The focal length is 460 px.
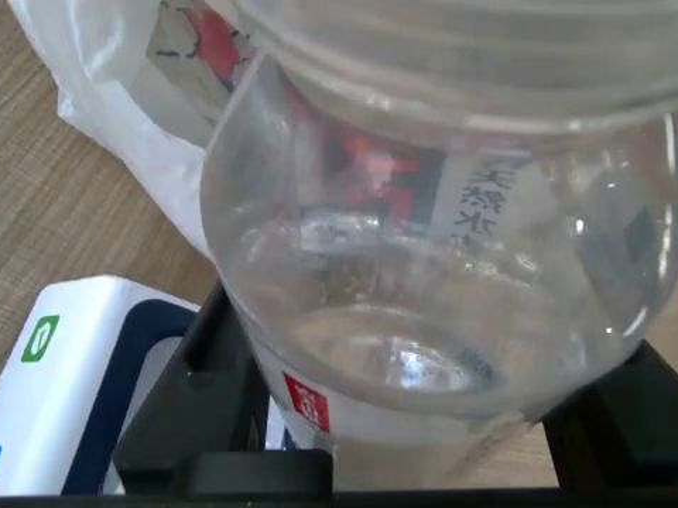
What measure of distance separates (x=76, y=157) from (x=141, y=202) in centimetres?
3.9

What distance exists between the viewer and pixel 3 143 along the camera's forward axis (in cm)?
20.2

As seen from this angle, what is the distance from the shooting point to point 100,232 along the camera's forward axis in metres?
0.23

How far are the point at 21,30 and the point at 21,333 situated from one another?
13.9 cm

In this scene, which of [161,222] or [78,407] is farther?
[161,222]

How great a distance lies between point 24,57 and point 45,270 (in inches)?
3.94

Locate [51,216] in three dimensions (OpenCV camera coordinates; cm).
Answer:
(-13.1, -1.7, 21.3)

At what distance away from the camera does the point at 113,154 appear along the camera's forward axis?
24.3 centimetres

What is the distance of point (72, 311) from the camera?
0.18 meters

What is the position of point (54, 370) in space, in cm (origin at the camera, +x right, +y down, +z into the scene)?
(-10.4, 4.3, 17.1)

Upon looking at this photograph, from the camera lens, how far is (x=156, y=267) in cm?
25.3

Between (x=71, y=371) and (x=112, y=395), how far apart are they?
0.02 metres

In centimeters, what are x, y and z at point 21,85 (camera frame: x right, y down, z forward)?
(-14.5, -7.7, 21.3)

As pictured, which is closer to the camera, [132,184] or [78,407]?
[78,407]

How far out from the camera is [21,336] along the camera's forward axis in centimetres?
19.3

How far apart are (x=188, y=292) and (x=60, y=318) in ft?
0.27

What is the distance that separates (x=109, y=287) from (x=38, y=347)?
0.04 m

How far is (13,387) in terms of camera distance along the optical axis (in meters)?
0.18

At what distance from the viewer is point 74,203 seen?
0.22m

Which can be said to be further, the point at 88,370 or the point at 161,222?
the point at 161,222

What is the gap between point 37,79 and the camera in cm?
21.8
